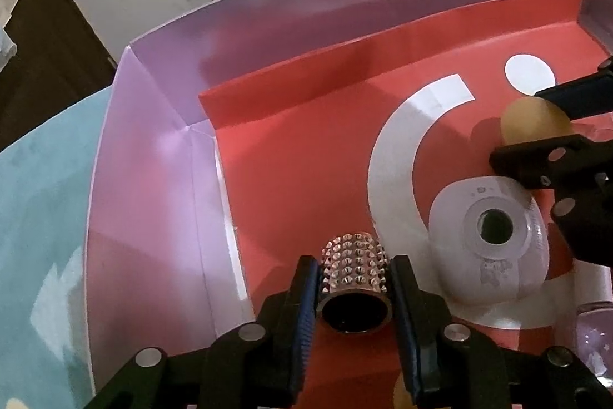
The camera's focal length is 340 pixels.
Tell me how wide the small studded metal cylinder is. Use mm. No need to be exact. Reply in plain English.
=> About 20 mm across.
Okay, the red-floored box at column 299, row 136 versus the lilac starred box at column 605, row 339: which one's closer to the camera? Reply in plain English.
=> Should be the lilac starred box.
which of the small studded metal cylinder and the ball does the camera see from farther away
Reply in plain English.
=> I'd go with the ball.
